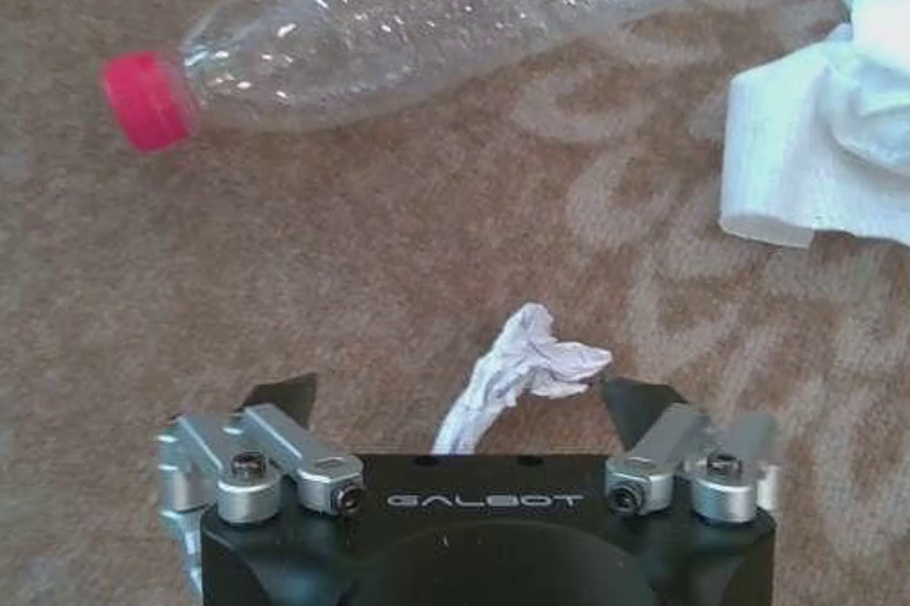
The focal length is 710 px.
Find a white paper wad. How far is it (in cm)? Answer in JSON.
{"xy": [898, 89], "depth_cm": 23.9}
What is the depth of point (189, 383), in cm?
23.6
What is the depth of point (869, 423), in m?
0.252
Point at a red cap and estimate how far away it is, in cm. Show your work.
Pixel: (148, 98)
Edges: (128, 55), (160, 147)
Size in the image = √((160 − 128)² + (147 − 55)²) = 97 px
True size ≈ 3.0 cm
Depth = focal length × true size / size in the image = 710 × 3.0 / 97 = 22.0 cm
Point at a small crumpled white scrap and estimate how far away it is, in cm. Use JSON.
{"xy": [524, 367], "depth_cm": 23.7}
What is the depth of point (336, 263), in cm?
25.3
